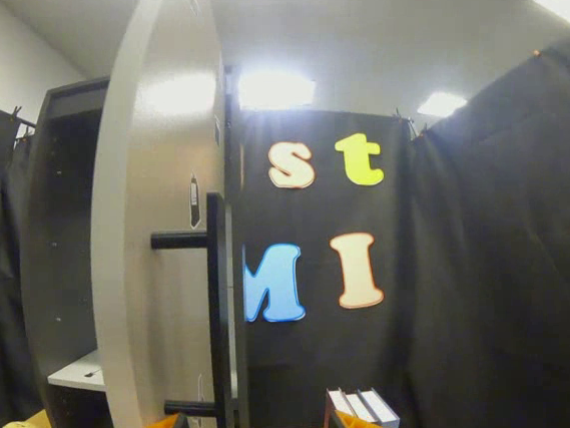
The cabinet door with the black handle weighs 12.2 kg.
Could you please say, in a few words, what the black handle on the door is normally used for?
Pulling the door open or closed.
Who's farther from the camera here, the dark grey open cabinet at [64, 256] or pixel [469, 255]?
pixel [469, 255]
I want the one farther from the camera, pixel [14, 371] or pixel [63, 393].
pixel [14, 371]
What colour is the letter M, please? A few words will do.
It is blue.
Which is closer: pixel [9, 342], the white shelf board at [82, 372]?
white shelf board at [82, 372]
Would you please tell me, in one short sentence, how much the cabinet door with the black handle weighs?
The cabinet door weighs 12.2 kg.
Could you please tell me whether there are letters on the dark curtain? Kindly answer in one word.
Yes
